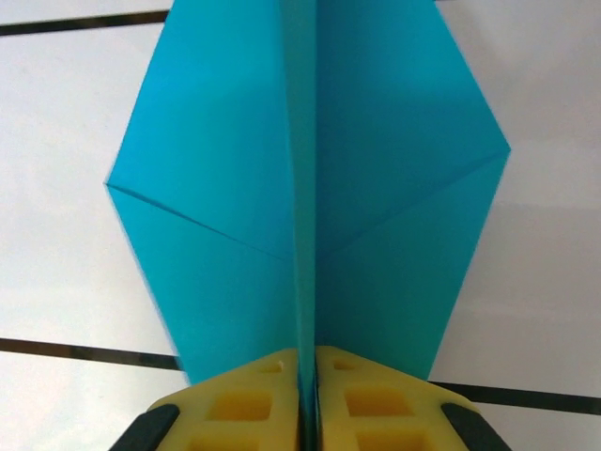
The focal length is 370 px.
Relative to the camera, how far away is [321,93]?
0.296 feet

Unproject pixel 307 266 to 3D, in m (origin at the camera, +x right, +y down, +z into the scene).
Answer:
(0.002, 0.009, 0.087)

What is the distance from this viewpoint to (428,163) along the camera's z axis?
0.292 feet

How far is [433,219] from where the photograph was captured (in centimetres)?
9.0

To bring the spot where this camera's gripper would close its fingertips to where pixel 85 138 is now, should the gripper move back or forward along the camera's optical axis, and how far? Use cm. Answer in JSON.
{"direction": "forward", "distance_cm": 1.9}

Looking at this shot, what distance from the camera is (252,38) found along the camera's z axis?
93 mm

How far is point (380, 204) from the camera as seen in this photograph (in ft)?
0.295

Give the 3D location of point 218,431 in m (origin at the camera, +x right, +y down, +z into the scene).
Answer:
(-0.013, 0.032, 0.058)

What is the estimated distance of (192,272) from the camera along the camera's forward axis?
9.5cm

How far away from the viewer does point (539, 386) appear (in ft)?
0.288

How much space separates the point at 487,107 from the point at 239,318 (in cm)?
8.0

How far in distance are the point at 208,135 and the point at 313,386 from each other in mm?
64

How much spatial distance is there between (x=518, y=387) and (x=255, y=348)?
65 mm

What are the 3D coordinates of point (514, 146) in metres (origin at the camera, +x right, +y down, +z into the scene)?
(0.053, -0.020, 0.090)

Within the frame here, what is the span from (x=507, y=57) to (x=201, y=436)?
106mm

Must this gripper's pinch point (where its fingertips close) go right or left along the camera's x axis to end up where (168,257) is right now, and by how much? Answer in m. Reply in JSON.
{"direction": "left", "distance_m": 0.036}

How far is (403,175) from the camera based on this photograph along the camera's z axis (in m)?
0.089

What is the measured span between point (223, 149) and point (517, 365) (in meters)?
0.090

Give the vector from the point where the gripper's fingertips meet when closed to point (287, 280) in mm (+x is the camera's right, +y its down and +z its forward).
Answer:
(-5, -22, 0)

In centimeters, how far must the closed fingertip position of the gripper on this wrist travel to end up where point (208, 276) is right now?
3.4

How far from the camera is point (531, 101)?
9.0 centimetres

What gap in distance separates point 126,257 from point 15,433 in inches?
2.59
